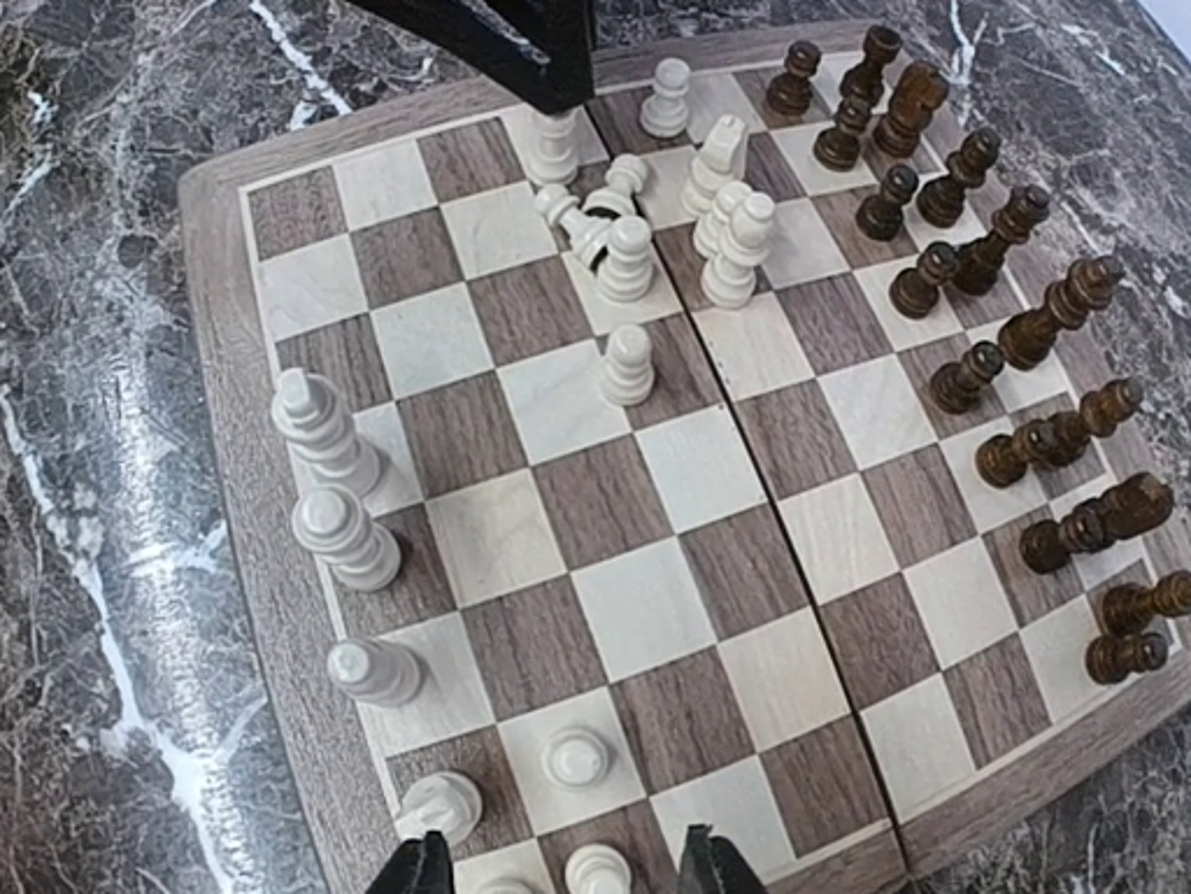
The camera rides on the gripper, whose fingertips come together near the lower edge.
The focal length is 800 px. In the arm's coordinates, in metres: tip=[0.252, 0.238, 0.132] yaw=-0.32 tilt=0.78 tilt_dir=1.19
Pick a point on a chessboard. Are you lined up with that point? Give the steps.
Chessboard: at (752, 573)
Where the gripper would land if lowered vertically: (542, 810)
Offset right in the picture ≈ 0.056 m
Offset up in the picture ≈ 0.061 m
Picture right, in the arm's axes = (cos(yaw), sin(yaw)) = (cos(-0.32), sin(-0.32)) = (0.949, -0.315)
Picture up, in the arm's axes = (-sin(yaw), cos(yaw)) = (0.315, 0.949)
Move = offset right × picture right + offset up × picture up = 0.056 × (0.949, -0.315) + 0.061 × (0.315, 0.949) = (0.072, 0.040) m
New position = tip + move = (0.252, 0.238) + (0.072, 0.040) = (0.324, 0.278) m
Distance to move = √(0.072² + 0.040²) = 0.082 m
Lined up (within 0.02 m)? 0.082 ≥ 0.02, so no
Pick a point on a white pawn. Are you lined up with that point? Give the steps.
White pawn: at (338, 531)
Where the gripper would land if lowered vertically: (542, 810)
Offset right in the picture ≈ -0.043 m
Offset up in the picture ≈ 0.060 m
Picture right, in the arm's axes = (cos(yaw), sin(yaw)) = (cos(-0.32), sin(-0.32)) = (0.949, -0.315)
Picture up, in the arm's axes = (-sin(yaw), cos(yaw)) = (0.315, 0.949)
Move = offset right × picture right + offset up × picture up = -0.043 × (0.949, -0.315) + 0.060 × (0.315, 0.949) = (-0.022, 0.070) m
New position = tip + move = (0.252, 0.238) + (-0.022, 0.070) = (0.230, 0.308) m
Distance to move = √((-0.022)² + 0.070²) = 0.073 m
Lined up (within 0.02 m)? 0.073 ≥ 0.02, so no
